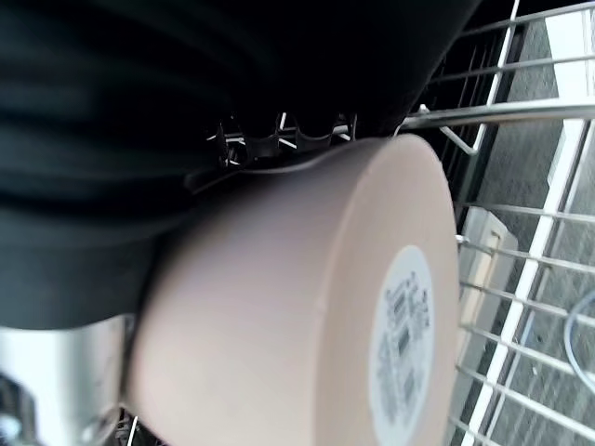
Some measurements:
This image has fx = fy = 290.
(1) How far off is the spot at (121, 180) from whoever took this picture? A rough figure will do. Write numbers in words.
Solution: five centimetres
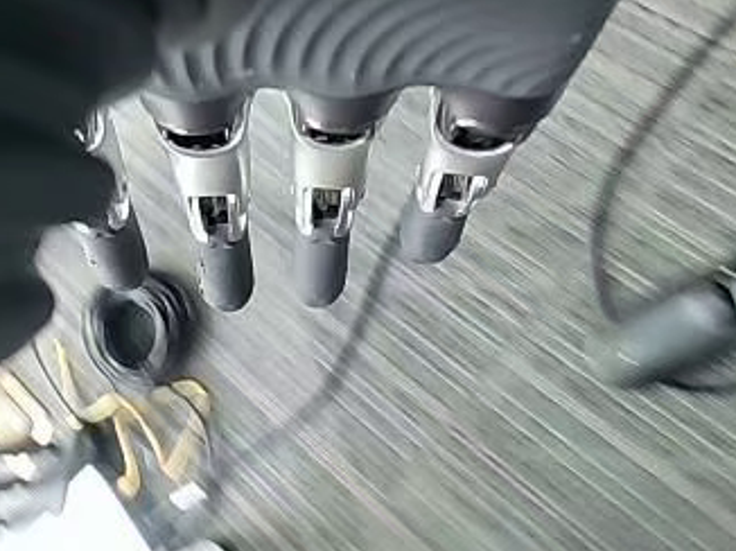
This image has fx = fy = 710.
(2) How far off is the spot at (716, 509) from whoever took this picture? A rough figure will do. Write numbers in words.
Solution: sixty-two centimetres
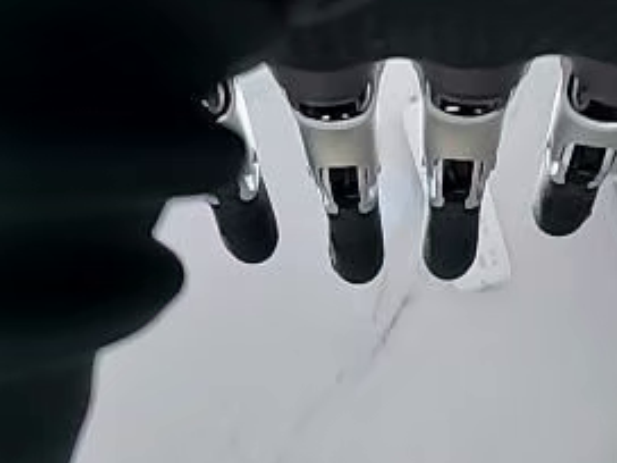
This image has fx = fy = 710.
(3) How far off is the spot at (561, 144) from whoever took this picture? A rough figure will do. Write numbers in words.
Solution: fifteen centimetres
